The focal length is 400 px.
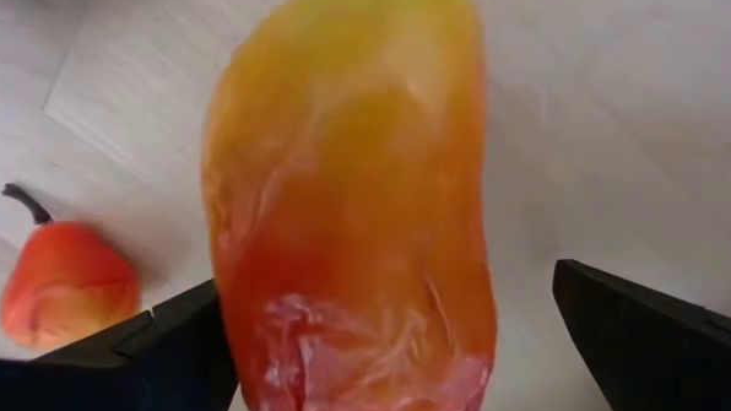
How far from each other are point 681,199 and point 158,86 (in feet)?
0.47

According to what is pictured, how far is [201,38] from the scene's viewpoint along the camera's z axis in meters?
0.10

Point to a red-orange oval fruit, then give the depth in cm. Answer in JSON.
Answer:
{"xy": [350, 218], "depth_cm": 6.5}

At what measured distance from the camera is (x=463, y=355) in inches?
2.89

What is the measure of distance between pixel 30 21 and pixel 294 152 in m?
0.09

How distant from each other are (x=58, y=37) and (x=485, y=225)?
0.12 m

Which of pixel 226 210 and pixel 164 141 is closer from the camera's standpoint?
pixel 226 210

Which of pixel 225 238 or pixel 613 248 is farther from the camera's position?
pixel 613 248

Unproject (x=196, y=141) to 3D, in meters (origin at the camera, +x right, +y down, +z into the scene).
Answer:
(-0.046, -0.017, 0.108)

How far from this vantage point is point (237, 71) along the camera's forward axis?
0.232 ft

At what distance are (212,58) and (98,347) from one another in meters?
0.07

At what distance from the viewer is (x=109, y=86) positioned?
104mm

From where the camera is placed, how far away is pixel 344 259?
0.215 feet

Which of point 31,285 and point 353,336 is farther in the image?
point 31,285

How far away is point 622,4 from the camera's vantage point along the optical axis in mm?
88

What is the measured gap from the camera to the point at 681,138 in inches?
3.89

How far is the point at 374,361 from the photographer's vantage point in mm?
68

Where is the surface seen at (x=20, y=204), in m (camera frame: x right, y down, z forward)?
(-0.105, 0.000, 0.120)
